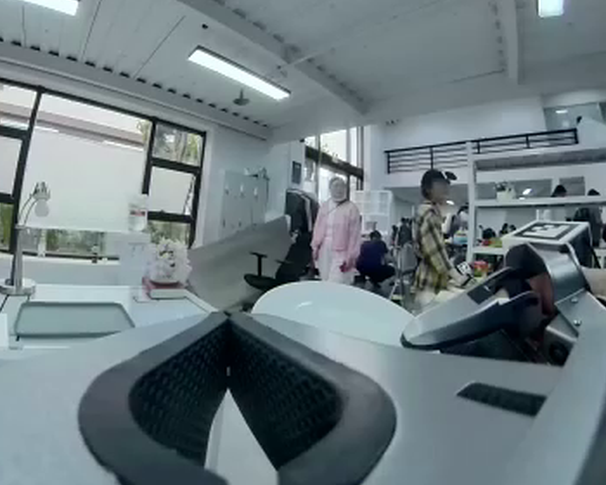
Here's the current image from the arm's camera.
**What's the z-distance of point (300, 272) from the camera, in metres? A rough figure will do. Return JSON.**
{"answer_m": 3.2}

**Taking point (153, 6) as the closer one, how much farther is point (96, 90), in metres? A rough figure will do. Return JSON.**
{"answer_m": 0.8}

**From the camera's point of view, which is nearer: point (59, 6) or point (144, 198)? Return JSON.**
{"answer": "point (59, 6)"}

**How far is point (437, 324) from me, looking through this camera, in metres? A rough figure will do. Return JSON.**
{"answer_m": 0.2}

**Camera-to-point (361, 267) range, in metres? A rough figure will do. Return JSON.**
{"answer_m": 4.2}

